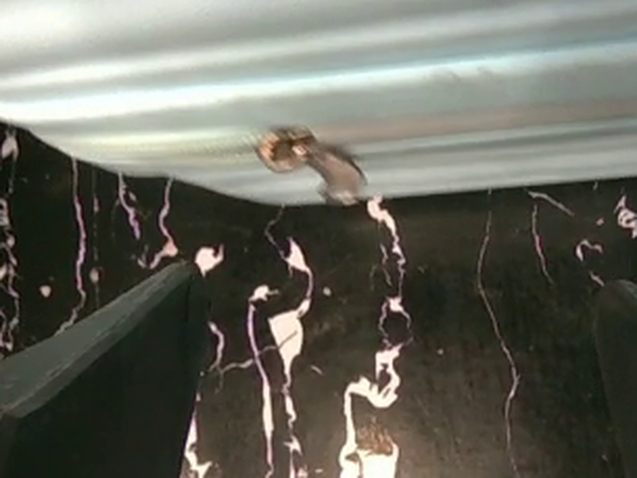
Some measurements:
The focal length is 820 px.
The spot at pixel x=621, y=53 appears at a camera distance of 0.137 m.
As far as I can tell, the spot at pixel x=63, y=226 is 0.376 m from the camera.
The distance from the camera to the spot at pixel x=262, y=437 comes out to 0.319 m.
